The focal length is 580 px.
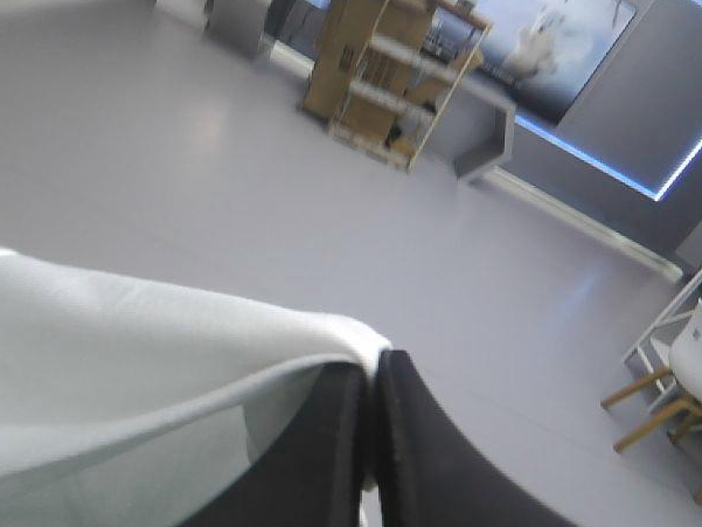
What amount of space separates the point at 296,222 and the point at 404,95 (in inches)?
73.32

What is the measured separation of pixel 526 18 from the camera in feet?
15.640

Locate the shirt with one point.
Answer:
(126, 337)

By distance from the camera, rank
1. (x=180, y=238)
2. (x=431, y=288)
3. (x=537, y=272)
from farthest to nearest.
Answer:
(x=537, y=272) → (x=431, y=288) → (x=180, y=238)

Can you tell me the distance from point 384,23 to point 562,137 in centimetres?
226.5

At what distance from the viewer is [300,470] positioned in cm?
7.7

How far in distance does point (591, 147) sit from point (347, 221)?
3.164m

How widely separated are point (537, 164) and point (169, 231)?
421.4 centimetres

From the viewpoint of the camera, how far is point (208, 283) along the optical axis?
239.7 cm

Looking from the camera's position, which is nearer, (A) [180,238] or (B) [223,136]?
(A) [180,238]

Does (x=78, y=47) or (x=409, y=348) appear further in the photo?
(x=78, y=47)

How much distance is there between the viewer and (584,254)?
5401 mm

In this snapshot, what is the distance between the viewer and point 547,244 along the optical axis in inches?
200.93

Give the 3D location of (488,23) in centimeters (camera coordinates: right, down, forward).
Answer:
(99.7, -173.3, 411.1)

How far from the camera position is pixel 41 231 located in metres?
2.160

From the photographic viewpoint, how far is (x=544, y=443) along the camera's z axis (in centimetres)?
271.3

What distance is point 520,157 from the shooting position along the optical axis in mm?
5682

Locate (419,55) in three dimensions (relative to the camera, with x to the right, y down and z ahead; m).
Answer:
(0.518, -1.563, 4.275)
